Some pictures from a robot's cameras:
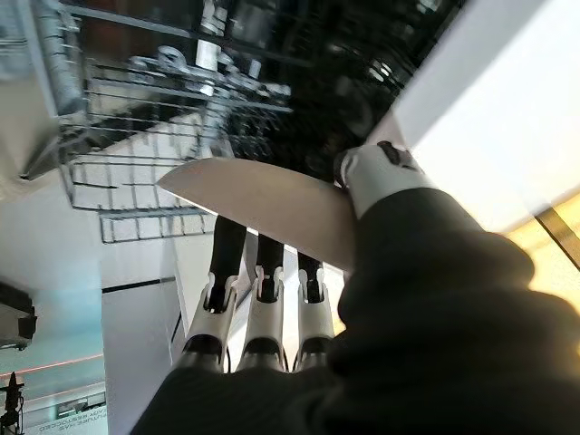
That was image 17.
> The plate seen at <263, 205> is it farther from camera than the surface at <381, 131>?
No
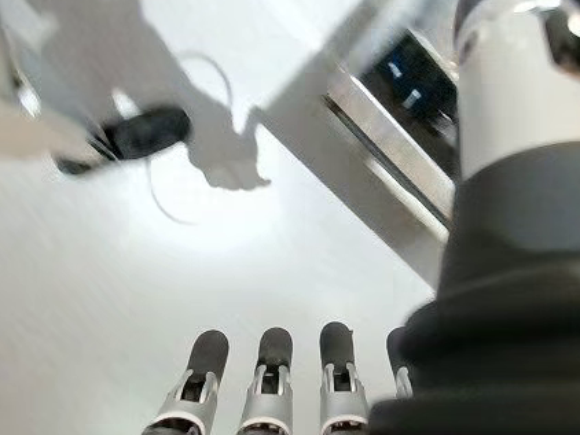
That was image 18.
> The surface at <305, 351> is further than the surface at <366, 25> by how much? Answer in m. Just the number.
0.121
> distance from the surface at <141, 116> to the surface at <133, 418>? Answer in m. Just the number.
0.491
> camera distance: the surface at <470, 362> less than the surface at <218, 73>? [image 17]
Yes
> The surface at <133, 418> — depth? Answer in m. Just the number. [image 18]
0.694
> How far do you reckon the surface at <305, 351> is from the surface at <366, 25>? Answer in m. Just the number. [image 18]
0.504
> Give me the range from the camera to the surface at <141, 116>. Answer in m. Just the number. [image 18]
0.562
